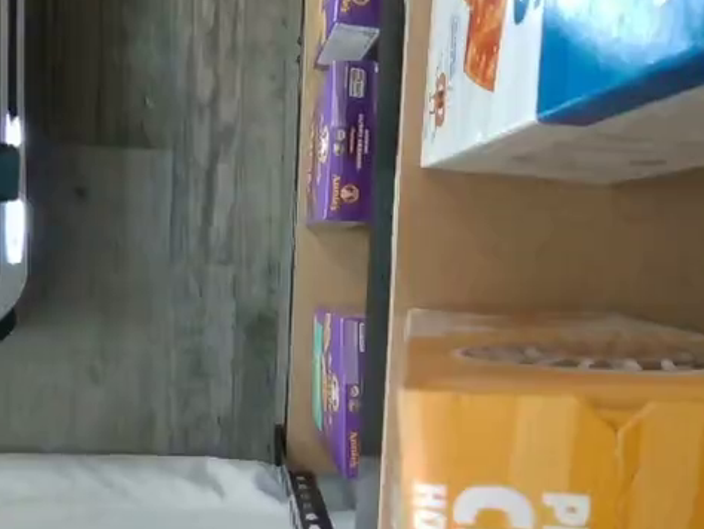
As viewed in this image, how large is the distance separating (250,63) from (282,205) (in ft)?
0.55

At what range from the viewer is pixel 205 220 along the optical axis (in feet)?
3.42

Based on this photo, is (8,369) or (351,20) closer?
(351,20)

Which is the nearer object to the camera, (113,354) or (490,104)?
(490,104)

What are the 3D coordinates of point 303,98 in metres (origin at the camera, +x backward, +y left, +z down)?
(-0.994, 0.053, -0.183)

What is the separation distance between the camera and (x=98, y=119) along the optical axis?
102.5cm

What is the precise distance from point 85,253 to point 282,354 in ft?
0.81

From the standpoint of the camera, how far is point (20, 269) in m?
0.76

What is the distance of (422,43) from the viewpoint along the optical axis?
1.084 feet

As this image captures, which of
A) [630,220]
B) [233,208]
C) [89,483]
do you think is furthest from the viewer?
[233,208]

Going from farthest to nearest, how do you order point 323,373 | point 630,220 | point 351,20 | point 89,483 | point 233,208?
1. point 233,208
2. point 89,483
3. point 323,373
4. point 351,20
5. point 630,220

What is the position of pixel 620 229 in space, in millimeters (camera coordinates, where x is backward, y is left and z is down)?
(-342, -104, -14)

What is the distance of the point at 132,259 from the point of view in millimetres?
1033

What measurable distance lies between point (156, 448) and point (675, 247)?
31.71 inches

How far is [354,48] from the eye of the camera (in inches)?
34.43

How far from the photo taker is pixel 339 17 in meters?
0.79

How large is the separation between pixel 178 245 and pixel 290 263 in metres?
0.13

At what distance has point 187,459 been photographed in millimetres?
1007

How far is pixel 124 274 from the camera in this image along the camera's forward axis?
1.03m

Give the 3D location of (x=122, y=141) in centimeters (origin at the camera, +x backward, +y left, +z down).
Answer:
(-102.9, 25.7, -13.8)

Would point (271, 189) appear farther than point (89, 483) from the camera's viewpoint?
Yes

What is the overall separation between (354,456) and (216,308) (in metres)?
0.32

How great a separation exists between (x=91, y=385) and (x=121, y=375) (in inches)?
1.31
